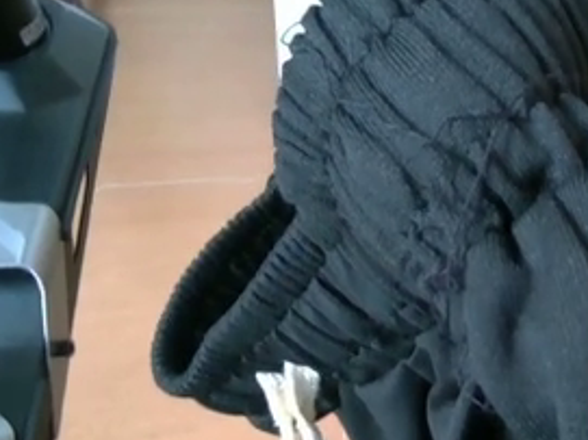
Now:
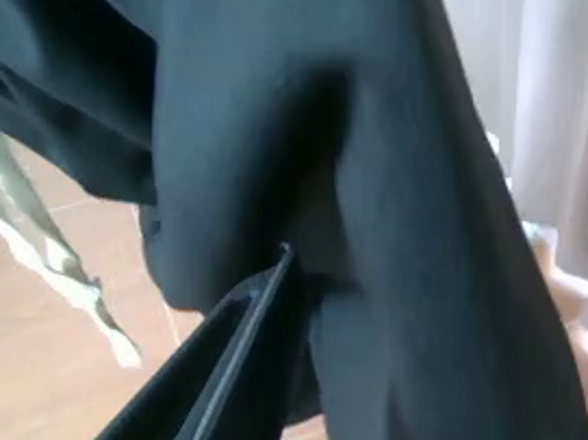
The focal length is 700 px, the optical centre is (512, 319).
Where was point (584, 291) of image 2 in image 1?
out of view
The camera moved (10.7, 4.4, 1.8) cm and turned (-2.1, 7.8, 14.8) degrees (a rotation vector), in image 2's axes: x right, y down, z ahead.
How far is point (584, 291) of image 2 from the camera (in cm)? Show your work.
Same point in image 1: out of view, so can't triangulate
Estimated depth ≈ 160.5 cm
